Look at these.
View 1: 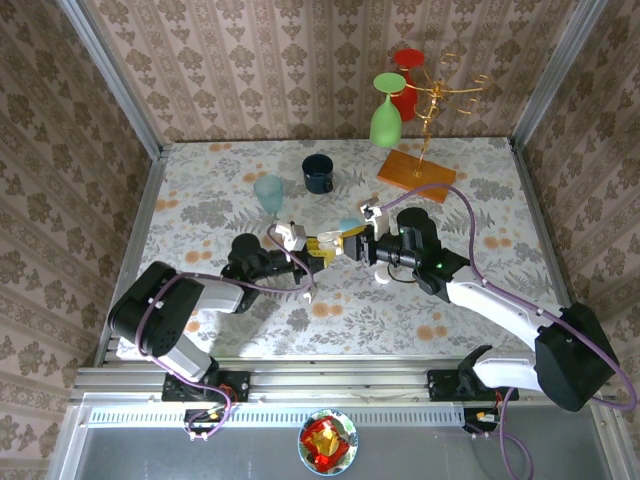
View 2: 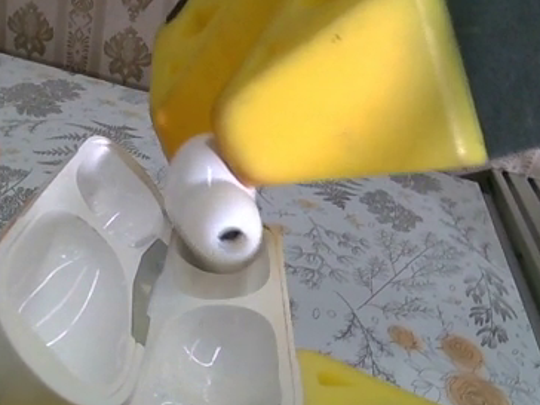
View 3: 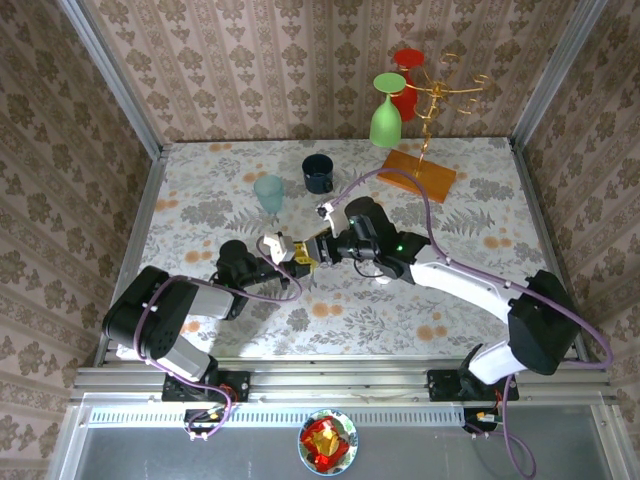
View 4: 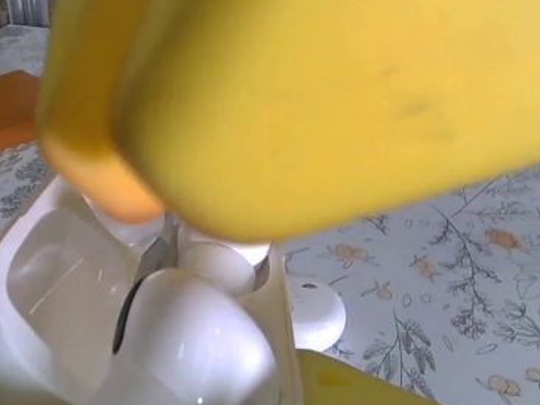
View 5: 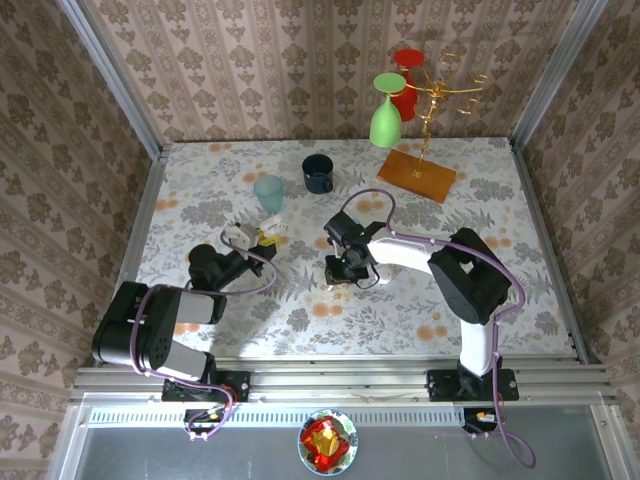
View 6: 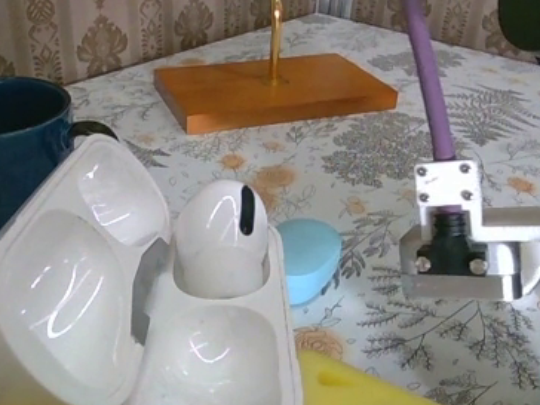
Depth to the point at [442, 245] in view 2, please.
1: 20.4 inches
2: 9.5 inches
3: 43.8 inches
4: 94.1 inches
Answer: 1
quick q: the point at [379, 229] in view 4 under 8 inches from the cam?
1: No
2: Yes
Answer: 1
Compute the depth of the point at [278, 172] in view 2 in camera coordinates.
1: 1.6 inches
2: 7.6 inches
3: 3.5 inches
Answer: 3
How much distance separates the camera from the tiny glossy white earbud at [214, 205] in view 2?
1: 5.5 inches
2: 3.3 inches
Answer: 2
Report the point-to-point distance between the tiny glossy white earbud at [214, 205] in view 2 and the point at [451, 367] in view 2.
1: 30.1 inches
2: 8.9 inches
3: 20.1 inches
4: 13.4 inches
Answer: 4
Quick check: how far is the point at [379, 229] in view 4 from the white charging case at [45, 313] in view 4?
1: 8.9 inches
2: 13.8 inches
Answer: 2
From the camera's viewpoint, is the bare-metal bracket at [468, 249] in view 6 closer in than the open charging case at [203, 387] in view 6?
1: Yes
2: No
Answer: 2
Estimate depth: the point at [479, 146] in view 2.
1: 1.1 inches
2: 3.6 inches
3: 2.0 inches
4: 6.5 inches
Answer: 2
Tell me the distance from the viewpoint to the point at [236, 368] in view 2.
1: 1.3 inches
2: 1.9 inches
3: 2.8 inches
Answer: 3
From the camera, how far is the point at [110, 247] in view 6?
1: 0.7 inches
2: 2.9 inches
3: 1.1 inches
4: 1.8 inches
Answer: 2
